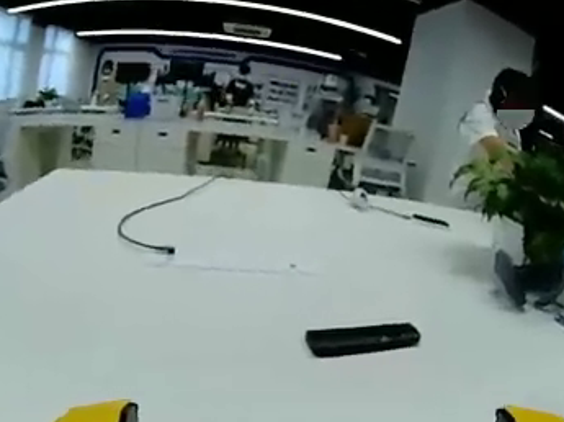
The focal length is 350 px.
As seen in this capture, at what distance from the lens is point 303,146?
2.695 m

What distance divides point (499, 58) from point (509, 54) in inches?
5.46

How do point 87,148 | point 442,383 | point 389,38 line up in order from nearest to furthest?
point 442,383 → point 87,148 → point 389,38

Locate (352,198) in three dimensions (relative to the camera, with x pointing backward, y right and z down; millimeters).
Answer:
(-1002, 206, -37)

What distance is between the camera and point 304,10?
3894mm

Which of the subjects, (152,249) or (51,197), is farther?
(51,197)

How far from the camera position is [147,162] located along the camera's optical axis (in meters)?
2.455

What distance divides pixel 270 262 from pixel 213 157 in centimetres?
344.4

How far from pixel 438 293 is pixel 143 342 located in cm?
47.1

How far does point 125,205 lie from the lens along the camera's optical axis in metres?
0.739

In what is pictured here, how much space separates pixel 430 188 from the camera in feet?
8.967

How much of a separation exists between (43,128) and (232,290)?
3.027 m

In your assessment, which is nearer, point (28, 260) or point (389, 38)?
point (28, 260)

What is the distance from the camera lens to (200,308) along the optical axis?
0.421 m

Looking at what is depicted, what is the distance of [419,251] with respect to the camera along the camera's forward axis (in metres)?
0.720

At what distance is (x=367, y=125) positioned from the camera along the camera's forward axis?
9.369 feet

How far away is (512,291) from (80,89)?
511.0cm

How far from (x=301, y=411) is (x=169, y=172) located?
242.5 centimetres

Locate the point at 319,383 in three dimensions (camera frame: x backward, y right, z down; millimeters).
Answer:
(-321, 35, 176)

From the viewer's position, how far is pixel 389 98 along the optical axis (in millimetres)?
4311

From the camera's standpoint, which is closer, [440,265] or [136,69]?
[440,265]

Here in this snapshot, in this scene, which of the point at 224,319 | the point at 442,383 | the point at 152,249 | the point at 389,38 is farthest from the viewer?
the point at 389,38

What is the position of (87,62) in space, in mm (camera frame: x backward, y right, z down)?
(-4015, -2796, -2108)
